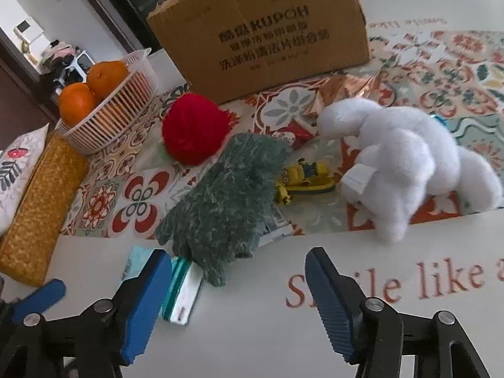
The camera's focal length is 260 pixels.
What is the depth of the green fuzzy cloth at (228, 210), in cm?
20.4
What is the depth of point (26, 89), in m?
1.429
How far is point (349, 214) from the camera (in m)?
0.188
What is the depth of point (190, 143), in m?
0.266
